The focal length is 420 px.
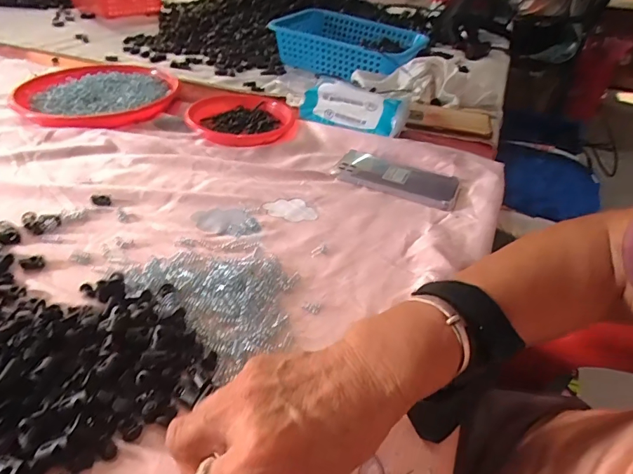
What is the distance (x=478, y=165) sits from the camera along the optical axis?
0.611 m

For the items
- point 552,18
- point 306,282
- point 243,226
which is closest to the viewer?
point 306,282

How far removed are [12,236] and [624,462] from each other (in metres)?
0.530

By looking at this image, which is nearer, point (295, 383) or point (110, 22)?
point (295, 383)

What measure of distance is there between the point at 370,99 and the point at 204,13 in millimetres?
705

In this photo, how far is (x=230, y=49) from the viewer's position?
1009 millimetres

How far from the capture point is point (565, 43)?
1952 millimetres

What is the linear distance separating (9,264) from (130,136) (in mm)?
268

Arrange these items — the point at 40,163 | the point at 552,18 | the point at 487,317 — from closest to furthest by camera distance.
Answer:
the point at 487,317 → the point at 40,163 → the point at 552,18

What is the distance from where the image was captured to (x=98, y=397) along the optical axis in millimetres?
285

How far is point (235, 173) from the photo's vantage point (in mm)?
546

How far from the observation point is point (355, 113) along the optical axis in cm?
66.1

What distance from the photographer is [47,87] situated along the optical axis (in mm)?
715

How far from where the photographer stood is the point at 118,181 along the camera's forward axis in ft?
1.709

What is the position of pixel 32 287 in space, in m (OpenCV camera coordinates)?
(-0.252, 0.045, 0.372)

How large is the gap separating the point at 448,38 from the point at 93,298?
132.3cm

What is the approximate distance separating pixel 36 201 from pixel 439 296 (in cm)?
45.1

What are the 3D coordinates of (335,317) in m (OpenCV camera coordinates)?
(0.017, 0.070, 0.364)

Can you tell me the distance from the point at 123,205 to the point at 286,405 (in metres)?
0.364

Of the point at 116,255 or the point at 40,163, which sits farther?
the point at 40,163

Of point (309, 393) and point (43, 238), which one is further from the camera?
point (43, 238)

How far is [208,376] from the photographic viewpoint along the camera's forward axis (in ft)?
1.003

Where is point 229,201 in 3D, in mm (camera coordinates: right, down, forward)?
(-103, -42, 496)
